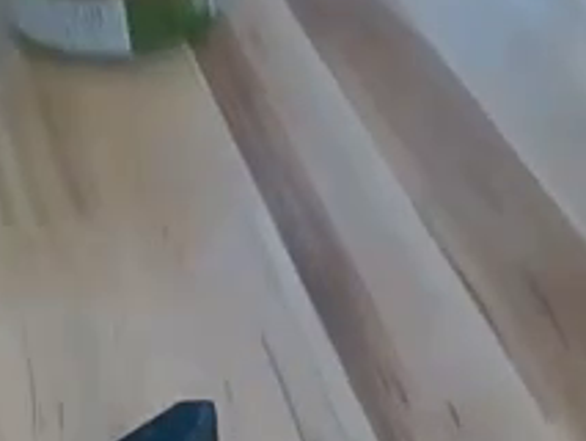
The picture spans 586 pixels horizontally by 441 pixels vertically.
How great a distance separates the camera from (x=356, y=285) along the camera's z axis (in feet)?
0.854

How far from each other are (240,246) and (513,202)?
8.9cm

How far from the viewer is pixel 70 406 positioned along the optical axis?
0.759 ft

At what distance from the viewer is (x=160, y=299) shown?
0.257 m

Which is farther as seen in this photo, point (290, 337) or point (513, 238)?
point (513, 238)

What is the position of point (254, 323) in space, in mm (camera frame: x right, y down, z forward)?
(-10, 29, 250)

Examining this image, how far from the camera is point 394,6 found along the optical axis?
36.6 cm

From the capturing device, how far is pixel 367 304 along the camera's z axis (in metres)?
0.255

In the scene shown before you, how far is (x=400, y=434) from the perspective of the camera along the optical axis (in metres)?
0.224

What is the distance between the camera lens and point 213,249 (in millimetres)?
271

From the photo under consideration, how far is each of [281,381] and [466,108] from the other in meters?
0.134

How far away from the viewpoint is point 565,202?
28.5 centimetres

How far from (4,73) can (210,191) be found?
0.100 m

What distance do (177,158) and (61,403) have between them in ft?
0.323

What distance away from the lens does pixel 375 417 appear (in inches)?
8.99

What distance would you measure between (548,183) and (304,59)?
10.5 centimetres

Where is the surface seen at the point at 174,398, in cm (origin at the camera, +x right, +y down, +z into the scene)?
(-3.1, 4.7, 23.3)

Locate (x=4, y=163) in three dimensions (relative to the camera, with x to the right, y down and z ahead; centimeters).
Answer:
(-9.4, -1.8, 29.8)

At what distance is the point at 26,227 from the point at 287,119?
3.75 inches

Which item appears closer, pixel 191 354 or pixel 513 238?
pixel 191 354
